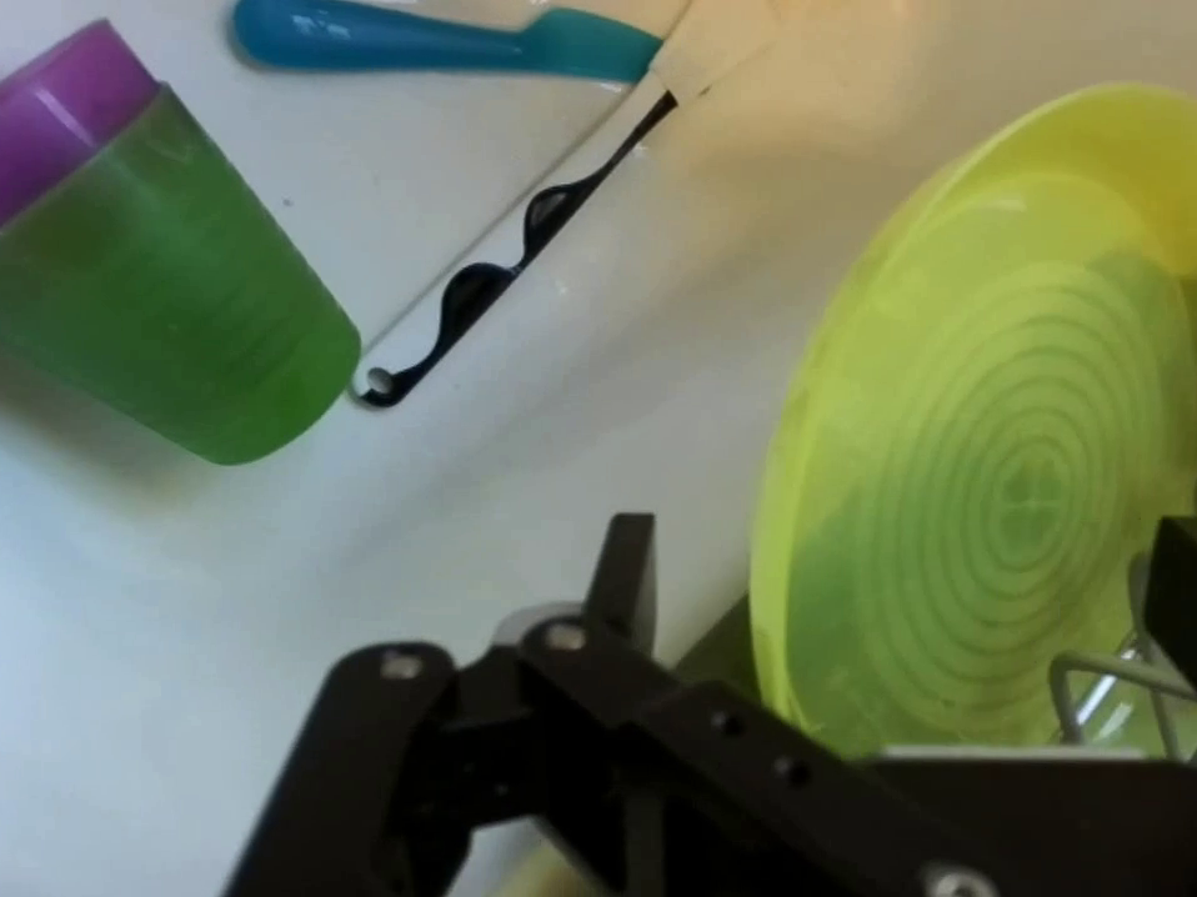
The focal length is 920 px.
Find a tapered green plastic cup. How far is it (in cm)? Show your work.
Position in the image: (146, 285)
Endpoints: (48, 193), (259, 457)
Size in the image = sqrt((259 - 48)**2 + (457 - 193)**2) = 338 px
Physical size ~ 8.2 cm
Depth = focal length * physical size / size in the image = 920 * 8.2 / 338 = 22.3 cm
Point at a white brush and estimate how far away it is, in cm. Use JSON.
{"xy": [429, 335], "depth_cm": 32.4}
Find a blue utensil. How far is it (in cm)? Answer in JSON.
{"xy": [524, 51], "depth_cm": 33.1}
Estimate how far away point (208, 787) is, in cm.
29.3
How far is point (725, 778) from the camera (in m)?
0.08
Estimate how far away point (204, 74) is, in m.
0.28
